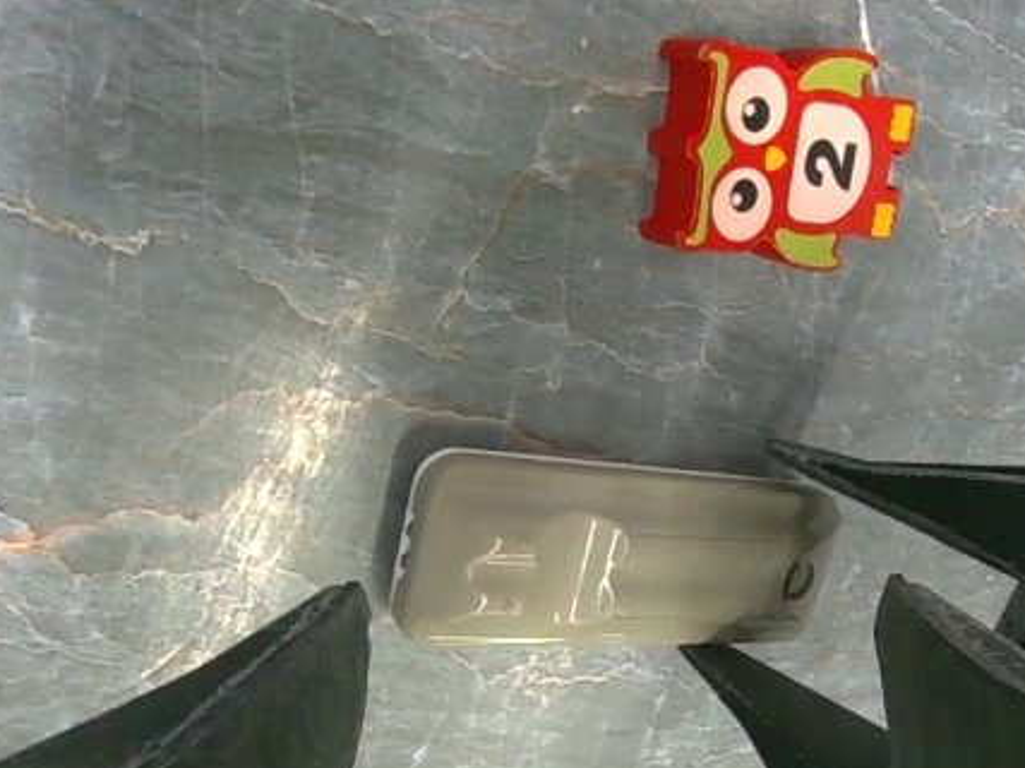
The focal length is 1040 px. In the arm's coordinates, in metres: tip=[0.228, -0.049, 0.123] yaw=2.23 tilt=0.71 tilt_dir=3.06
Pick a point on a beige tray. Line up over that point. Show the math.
Beige tray: pixel (567, 550)
Going straight down, the gripper lands at: (378, 408)
Error right in the picture ≈ 0.037 m
Error up in the picture ≈ -0.037 m
Picture right, in the arm's axes = (cos(yaw), sin(yaw)) = (cos(2.23), sin(2.23)) = (-0.612, 0.790)
Picture up, in the arm's axes = (-sin(yaw), cos(yaw)) = (-0.790, -0.612)
Move = error right × picture right + error up × picture up = 0.037 × (-0.612, 0.790) + (-0.037) × (-0.790, -0.612) = (0.007, 0.052) m
Goal = tip + move = (0.228, -0.049) + (0.007, 0.052) = (0.235, 0.003) m
Distance to move = √(0.007² + 0.052²) = 0.052 m
Lined up before moving (within 0.02 m)? 0.052 ≥ 0.02, so no
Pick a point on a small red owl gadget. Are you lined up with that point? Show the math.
Small red owl gadget: pixel (781, 140)
Going straight down, the gripper lands at: (378, 408)
Error right in the picture ≈ 0.099 m
Error up in the picture ≈ 0.059 m
Picture right, in the arm's axes = (cos(yaw), sin(yaw)) = (cos(2.23), sin(2.23)) = (-0.612, 0.790)
Picture up, in the arm's axes = (-sin(yaw), cos(yaw)) = (-0.790, -0.612)
Move = error right × picture right + error up × picture up = 0.099 × (-0.612, 0.790) + 0.059 × (-0.790, -0.612) = (-0.107, 0.042) m
Goal = tip + move = (0.228, -0.049) + (-0.107, 0.042) = (0.121, -0.007) m
Distance to move = √((-0.107)² + 0.042²) = 0.115 m
Lined up (within 0.02 m)? 0.115 ≥ 0.02, so no
